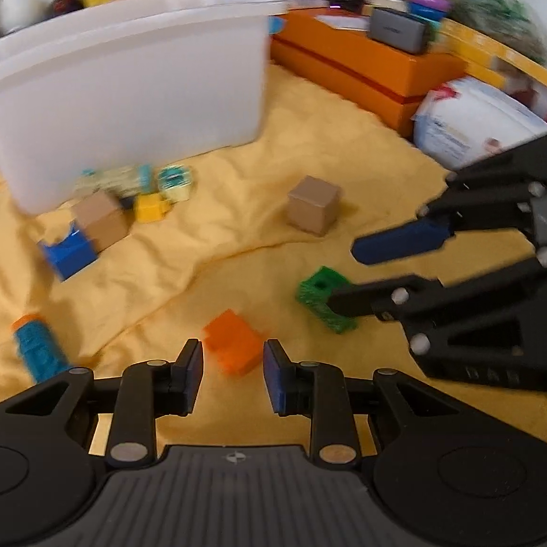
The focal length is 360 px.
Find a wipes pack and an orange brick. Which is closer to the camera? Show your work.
Wipes pack: at (474, 121), depth ≈ 25.9 cm
Orange brick: at (235, 348), depth ≈ 18.3 cm
Depths: 18.3 < 25.9
Answer: orange brick
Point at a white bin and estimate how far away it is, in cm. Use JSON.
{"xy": [119, 97], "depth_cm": 23.2}
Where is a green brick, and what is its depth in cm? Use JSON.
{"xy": [318, 291], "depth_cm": 20.0}
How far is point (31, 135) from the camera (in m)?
0.218
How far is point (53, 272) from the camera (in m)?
0.232
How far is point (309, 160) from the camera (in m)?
0.290
